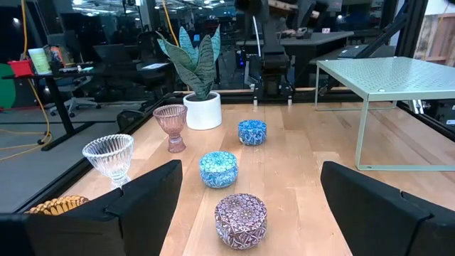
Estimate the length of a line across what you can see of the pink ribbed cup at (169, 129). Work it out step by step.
True span ~ 10.1 cm
Endpoints: (169, 104), (169, 151)
Apparent span = 151 - 104 = 47 px
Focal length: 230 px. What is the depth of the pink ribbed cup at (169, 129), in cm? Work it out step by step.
Depth = focal length * true span / apparent span = 230 * 10.1 / 47 = 49.4 cm
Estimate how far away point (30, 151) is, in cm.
238.1
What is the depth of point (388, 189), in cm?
7.5
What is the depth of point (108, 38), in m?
2.972
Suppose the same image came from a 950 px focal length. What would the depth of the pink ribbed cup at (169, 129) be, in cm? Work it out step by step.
Depth = focal length * true span / apparent span = 950 * 10.1 / 47 = 204.1 cm
